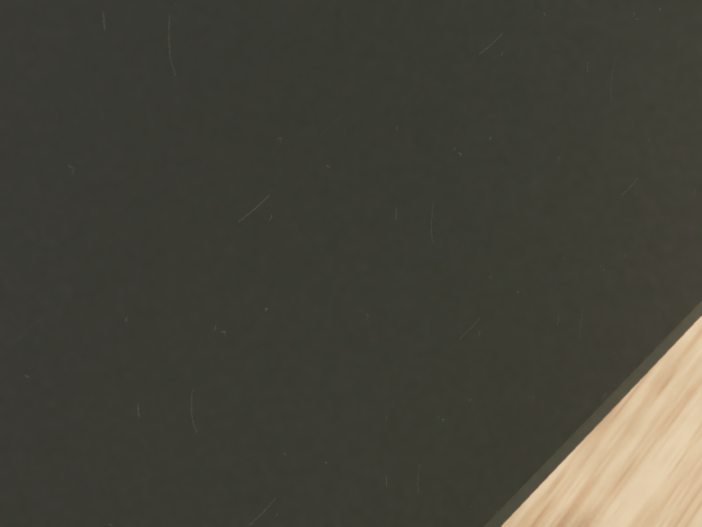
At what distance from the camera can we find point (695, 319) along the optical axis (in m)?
0.663

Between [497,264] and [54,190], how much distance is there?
20.3cm

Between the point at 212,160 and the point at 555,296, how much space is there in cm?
21.2

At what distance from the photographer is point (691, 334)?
810 millimetres

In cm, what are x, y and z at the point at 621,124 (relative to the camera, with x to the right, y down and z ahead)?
(8.7, -4.5, 51.9)

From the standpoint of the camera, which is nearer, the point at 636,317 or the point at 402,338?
the point at 402,338

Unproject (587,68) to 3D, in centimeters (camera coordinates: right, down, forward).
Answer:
(7.1, -5.8, 48.1)

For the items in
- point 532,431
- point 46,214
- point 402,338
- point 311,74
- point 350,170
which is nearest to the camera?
point 46,214

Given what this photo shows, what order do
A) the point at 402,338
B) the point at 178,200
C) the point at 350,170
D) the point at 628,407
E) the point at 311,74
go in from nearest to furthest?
the point at 178,200, the point at 311,74, the point at 350,170, the point at 402,338, the point at 628,407

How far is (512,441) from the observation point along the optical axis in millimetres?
548

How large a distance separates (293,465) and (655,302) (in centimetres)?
23.1

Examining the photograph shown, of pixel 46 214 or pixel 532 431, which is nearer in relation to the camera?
pixel 46 214

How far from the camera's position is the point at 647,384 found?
0.779 metres

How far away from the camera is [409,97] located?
401 mm

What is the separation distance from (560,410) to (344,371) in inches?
6.50

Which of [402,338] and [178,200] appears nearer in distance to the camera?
[178,200]

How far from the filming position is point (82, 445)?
0.345 meters

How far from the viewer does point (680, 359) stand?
0.794 meters

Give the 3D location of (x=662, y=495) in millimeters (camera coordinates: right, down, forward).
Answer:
(139, 104, 719)

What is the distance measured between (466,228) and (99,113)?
0.557ft

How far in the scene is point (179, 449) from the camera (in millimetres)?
377

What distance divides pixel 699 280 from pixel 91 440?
0.359 meters

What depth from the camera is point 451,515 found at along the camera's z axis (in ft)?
1.733
